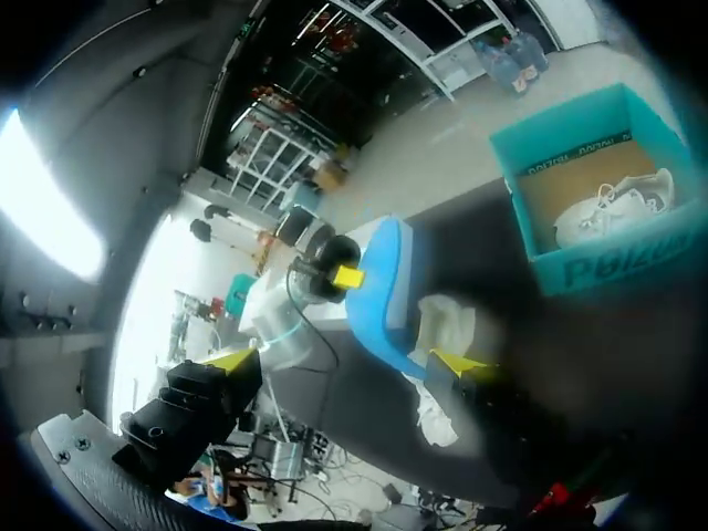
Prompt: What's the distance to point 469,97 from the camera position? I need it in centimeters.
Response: 171.0

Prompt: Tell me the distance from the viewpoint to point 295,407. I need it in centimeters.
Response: 76.1

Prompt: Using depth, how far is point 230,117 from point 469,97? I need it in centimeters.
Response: 435.7

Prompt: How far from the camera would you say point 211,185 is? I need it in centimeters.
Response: 427.9

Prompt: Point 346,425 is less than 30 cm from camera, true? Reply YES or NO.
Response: NO

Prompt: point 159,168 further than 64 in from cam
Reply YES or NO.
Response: YES

